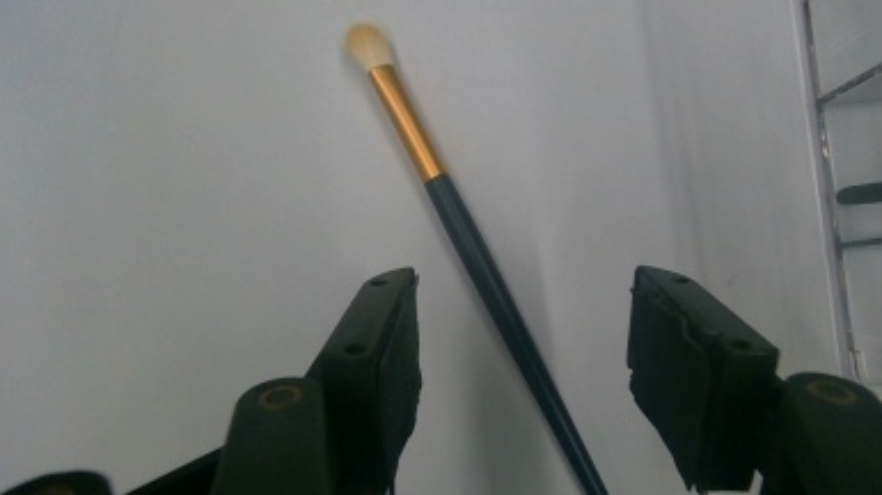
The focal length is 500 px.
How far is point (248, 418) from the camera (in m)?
0.06
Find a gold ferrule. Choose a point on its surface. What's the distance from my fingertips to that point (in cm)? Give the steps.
Where the fingertips would meet: pixel (521, 303), depth ≈ 11.2 cm
Gold ferrule: pixel (383, 74), depth ≈ 13.6 cm
Forward = object depth − fingertip depth = 13.6 − 11.2 = 2.4 cm
Right of the fingertips ≈ -3.6 cm
Down from the fingertips ≈ -6.2 cm
Distance = √(forward² + right² + down²) = √(2.4² + (-3.6)² + (-6.2)²) = 7.6 cm
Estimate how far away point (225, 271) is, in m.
0.14
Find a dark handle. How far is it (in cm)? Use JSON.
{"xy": [452, 209], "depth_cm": 13.7}
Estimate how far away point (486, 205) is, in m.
0.14
